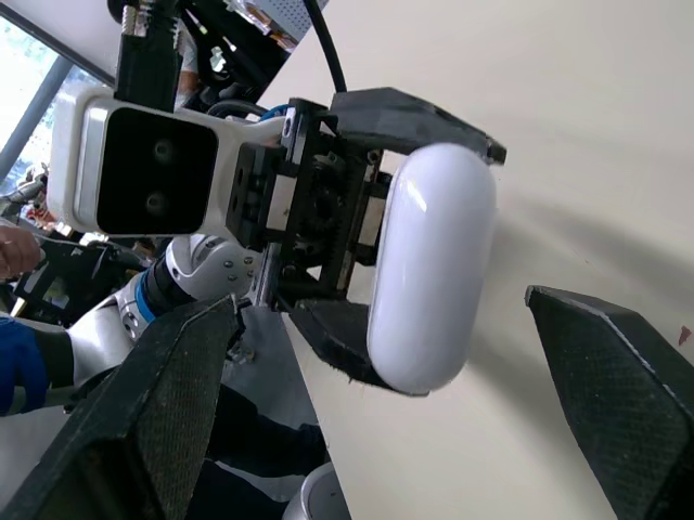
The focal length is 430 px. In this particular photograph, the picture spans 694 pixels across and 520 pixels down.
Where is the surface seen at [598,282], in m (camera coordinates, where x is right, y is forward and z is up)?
(0.105, 0.176, -0.008)

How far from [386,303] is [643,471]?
47mm

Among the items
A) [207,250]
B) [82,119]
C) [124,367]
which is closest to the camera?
[124,367]

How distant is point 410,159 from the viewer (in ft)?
0.256

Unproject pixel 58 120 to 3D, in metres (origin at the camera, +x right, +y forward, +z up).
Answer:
(-0.090, 0.128, 0.044)

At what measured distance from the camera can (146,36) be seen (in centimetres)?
13.4

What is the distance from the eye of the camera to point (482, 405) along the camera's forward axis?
188mm

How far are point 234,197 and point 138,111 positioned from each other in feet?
0.147

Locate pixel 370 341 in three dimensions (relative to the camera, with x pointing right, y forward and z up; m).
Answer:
(0.004, 0.083, -0.016)

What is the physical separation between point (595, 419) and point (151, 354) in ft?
0.253

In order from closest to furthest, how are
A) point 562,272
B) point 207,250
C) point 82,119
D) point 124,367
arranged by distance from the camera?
point 124,367
point 82,119
point 562,272
point 207,250

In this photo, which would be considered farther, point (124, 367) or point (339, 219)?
point (339, 219)

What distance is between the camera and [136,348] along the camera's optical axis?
0.231ft

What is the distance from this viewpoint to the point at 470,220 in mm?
73

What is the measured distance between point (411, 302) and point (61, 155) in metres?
0.120

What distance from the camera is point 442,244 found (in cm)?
7.3

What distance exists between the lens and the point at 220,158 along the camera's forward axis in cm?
15.7

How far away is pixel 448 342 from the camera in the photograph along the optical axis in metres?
0.078

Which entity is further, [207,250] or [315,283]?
[207,250]

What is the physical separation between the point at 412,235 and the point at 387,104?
0.185 feet

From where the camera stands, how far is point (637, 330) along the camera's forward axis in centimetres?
6.9

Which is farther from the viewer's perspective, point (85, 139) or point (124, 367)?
point (85, 139)

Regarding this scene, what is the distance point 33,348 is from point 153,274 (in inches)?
4.46
